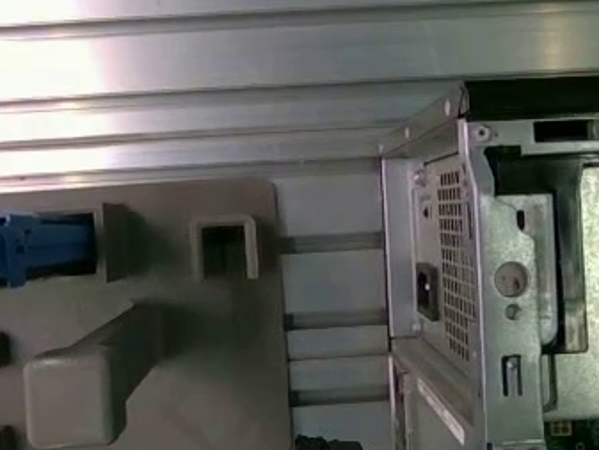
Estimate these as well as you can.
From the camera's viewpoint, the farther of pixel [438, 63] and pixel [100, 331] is pixel [438, 63].
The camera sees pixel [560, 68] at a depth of 37.3 centimetres.
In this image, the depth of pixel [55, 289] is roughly 35.9 centimetres.
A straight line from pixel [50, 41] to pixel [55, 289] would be 13.0 centimetres long.
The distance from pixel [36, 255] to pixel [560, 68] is 27.9 centimetres.
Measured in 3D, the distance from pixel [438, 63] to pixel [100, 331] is 22.0 centimetres.
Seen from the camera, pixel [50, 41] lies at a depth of 36.4 centimetres.
